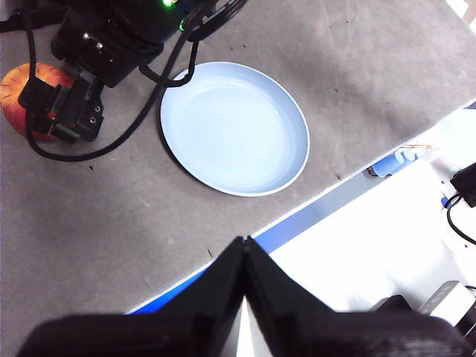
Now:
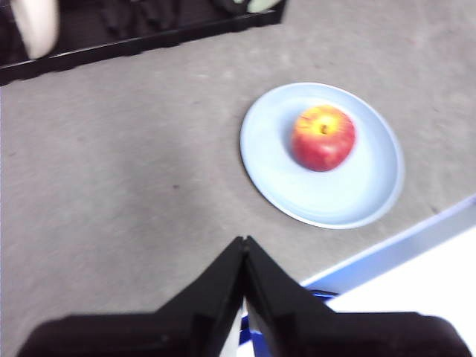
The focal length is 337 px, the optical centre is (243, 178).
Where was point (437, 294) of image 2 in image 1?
[344, 249]
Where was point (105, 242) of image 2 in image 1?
[13, 229]
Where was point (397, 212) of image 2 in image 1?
[308, 180]
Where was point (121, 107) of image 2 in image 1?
hidden
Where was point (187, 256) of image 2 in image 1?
[109, 236]
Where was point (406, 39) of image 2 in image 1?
[309, 25]
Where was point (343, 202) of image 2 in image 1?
[261, 174]
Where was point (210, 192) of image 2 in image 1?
[130, 171]
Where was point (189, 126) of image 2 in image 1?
hidden
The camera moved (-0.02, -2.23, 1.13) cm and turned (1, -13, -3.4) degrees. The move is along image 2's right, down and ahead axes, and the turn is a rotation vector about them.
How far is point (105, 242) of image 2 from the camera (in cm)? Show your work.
Same point in image 1: (13, 229)
Lens distortion: small
Without the rotation = (13, 229) rotated by (-1, 13, 3.4) degrees = (109, 219)
Parallax in y = 219 − 242 = -23 px
Pixels from centre = 219 − 178 = 41 px
Depth = (focal length × move down − pixels from centre × move ahead) ÷ parallax = (337 × (-2.23) − 41 × 1.13) ÷ (-23) = (-751.51 − 46.33) ÷ (-23) = -797.84 ÷ (-23) = 34.7 cm
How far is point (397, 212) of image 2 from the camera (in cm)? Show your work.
Same point in image 1: (308, 180)
Lens distortion: small
Without the rotation = (308, 180) rotated by (-1, 13, 3.4) degrees = (392, 193)
Parallax in y = 193 − 212 = -19 px
Pixels from centre = 193 − 178 = 15 px
Depth = (focal length × move down − pixels from centre × move ahead) ÷ parallax = (337 × (-2.23) − 15 × 1.13) ÷ (-19) = (-751.51 − 16.95) ÷ (-19) = -768.46 ÷ (-19) = 40.4 cm
